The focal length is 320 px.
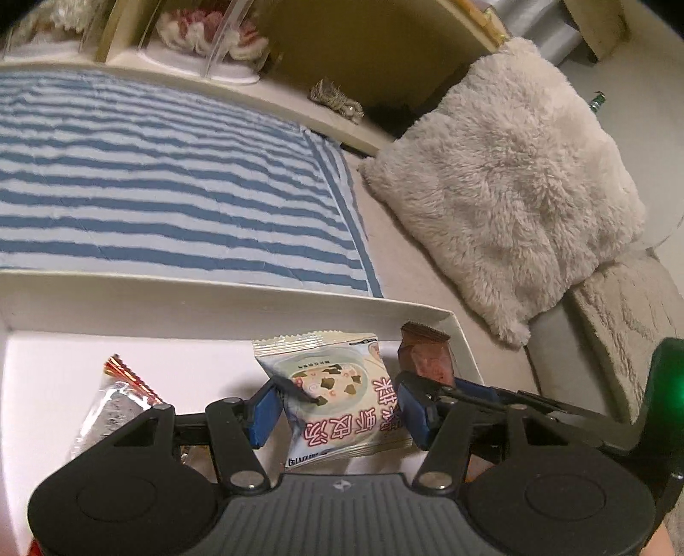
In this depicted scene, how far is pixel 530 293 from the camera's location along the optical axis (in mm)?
400

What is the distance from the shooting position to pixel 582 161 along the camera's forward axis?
30.0 centimetres

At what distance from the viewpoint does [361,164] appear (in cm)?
44.3

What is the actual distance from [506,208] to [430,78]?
504mm

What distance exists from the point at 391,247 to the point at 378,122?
0.390m

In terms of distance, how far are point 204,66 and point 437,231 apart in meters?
0.387

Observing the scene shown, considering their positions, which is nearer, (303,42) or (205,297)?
(205,297)

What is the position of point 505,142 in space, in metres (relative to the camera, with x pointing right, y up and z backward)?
(0.206, 0.213, -0.323)

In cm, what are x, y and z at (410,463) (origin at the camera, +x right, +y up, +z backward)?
(5.2, -11.4, -21.7)

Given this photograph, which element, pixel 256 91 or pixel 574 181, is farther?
pixel 256 91

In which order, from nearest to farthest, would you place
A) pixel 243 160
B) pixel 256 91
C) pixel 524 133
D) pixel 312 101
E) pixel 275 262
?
1. pixel 275 262
2. pixel 243 160
3. pixel 524 133
4. pixel 256 91
5. pixel 312 101

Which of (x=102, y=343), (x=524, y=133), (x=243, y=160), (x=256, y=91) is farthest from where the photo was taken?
(x=256, y=91)

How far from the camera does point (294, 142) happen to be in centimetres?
34.9

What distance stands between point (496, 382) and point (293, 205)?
0.338 metres

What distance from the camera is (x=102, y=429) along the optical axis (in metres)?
0.102

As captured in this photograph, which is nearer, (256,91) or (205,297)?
(205,297)

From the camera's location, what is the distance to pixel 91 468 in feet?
0.164

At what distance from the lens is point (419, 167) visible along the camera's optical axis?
384mm

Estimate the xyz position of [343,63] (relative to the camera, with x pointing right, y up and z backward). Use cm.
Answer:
(0.4, 53.1, -53.0)

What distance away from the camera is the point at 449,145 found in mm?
356

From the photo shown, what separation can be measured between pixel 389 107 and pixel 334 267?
2.005ft

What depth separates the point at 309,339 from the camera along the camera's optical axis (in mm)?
143

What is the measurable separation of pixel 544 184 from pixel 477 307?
195 mm
